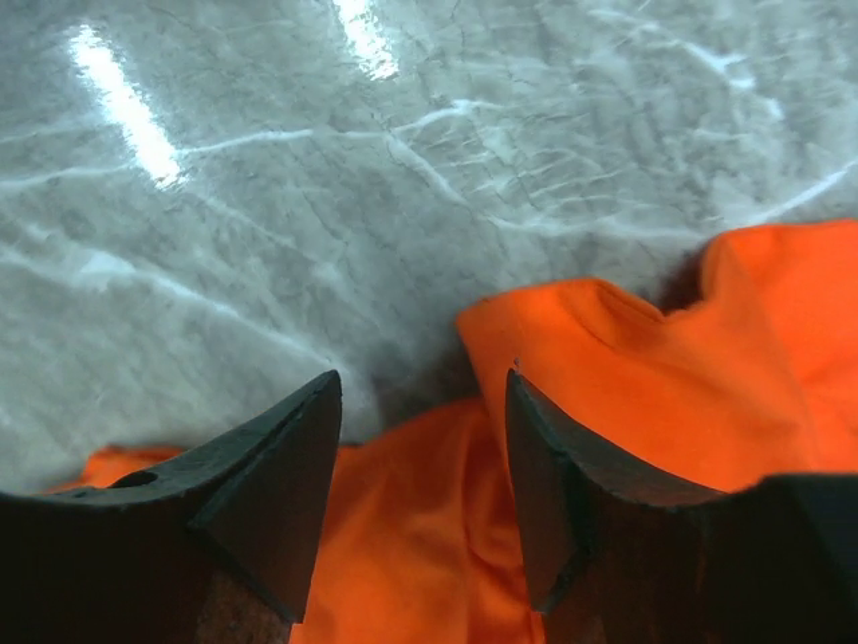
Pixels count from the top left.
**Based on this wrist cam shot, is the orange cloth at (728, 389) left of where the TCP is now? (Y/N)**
N

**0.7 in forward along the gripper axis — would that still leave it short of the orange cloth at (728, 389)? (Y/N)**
N

